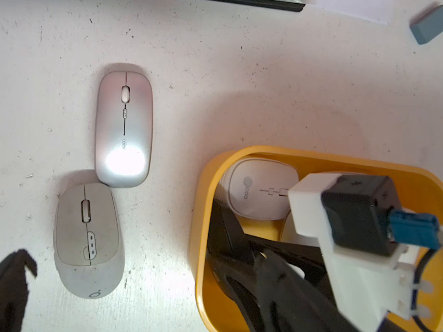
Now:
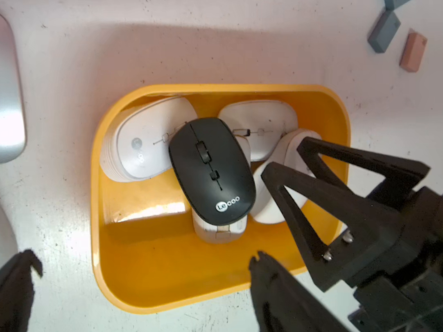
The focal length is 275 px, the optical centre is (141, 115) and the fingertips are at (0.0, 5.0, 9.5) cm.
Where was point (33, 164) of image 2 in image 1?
[147, 193]
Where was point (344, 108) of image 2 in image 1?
out of view
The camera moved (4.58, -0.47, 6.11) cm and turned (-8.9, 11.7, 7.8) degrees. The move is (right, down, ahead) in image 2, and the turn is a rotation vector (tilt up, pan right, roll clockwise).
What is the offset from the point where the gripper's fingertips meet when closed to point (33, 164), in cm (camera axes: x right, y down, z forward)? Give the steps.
In image 1: (147, 193)
Lens distortion: small
Without the rotation = (147, 193) rotated by (8.9, -11.7, -7.8) degrees = (99, 151)
Shift in x = 99 − 33 = 66 px
Pixels from centre = 99 − 141 = -42 px
Depth = (focal length × move right − pixels from centre × move ahead) / shift = (275 × 4.58 − (-42) × 6.11) / 66 = (1259.5 − (-256.62)) / 66 = 1516.12 / 66 = 23.0 cm
Right of the camera ≈ -9.0 cm
Down from the camera ≈ 3.9 cm
From the fingertips = (right, down, depth) − fingertips = (-9.0, 3.9, 23.0) − (0.0, 5.0, 9.5) = (-9.0, -1.1, 13.5) cm
Is that point where the fingertips would close? no
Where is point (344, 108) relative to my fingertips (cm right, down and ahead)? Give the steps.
In image 1: out of view, so can't triangulate
Depth ≈ 25.8 cm
Right of the camera ≈ 19.1 cm
Down from the camera ≈ -0.5 cm
From the fingertips = (right, down, depth) − fingertips = (19.1, -0.5, 25.8) − (0.0, 5.0, 9.5) = (19.1, -5.5, 16.3) cm
Is that point where the fingertips would close? no
